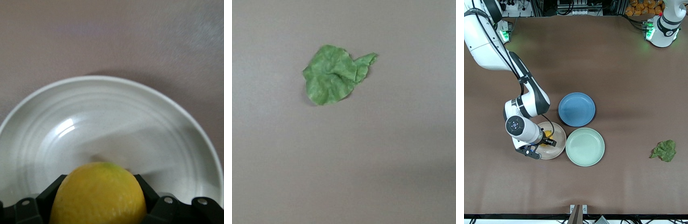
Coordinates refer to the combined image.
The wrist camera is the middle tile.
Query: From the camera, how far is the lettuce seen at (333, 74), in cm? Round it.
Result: Looks like 58 cm.
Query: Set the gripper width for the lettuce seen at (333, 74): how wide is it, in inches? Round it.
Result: Probably around 4 in.
